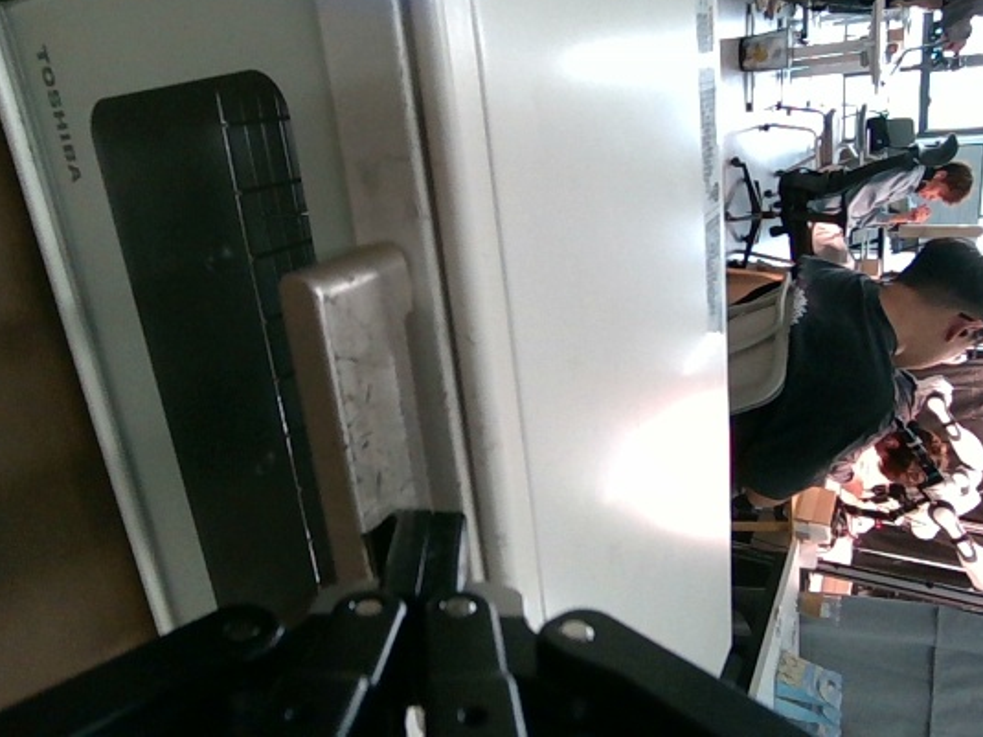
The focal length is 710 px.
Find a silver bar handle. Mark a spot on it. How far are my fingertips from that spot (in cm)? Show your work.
Where the fingertips would meet: at (441, 540), depth ≈ 15.5 cm
Silver bar handle: at (359, 388), depth ≈ 14.2 cm
Forward = object depth − fingertip depth = 14.2 − 15.5 = -1.3 cm
Right of the fingertips ≈ -1.6 cm
Down from the fingertips ≈ -3.5 cm
Distance = √(forward² + right² + down²) = √((-1.3)² + (-1.6)² + (-3.5)²) = 4.1 cm
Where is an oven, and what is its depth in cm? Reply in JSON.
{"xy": [570, 223], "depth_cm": 18.8}
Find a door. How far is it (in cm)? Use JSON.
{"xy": [168, 223], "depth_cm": 24.5}
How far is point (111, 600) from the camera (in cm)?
30.1
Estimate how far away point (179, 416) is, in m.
0.27
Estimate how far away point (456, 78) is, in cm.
14.3
